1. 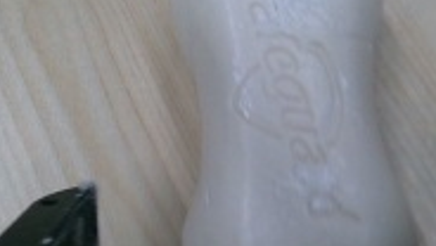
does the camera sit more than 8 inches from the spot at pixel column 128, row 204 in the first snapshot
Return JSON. {"value": false}
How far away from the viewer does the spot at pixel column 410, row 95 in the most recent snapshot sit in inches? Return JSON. {"value_in": 5.6}
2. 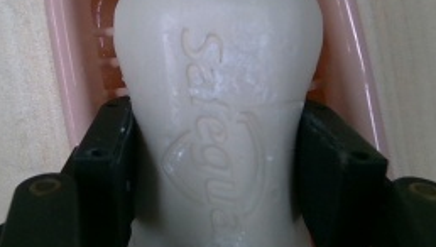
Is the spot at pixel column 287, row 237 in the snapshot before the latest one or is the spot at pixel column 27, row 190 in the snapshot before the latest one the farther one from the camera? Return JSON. {"value": "spot at pixel column 27, row 190 in the snapshot before the latest one"}
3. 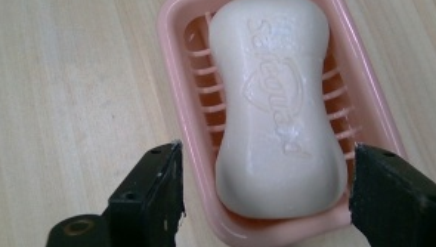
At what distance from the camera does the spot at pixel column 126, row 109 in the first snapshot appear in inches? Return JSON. {"value_in": 5.5}
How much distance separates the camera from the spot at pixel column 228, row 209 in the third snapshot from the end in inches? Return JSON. {"value_in": 4.1}
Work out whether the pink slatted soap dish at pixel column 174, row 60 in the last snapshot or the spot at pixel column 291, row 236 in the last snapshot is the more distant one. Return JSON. {"value": "pink slatted soap dish at pixel column 174, row 60 in the last snapshot"}
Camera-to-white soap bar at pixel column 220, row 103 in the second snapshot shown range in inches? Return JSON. {"value_in": 2.9}
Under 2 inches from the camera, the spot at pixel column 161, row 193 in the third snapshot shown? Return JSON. {"value": false}
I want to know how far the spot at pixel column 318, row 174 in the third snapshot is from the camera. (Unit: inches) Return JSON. {"value_in": 4.4}
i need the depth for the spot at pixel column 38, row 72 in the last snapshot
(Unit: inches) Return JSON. {"value_in": 7.3}
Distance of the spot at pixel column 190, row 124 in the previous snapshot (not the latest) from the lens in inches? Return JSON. {"value_in": 2.8}
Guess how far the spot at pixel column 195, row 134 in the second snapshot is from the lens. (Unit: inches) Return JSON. {"value_in": 2.8}
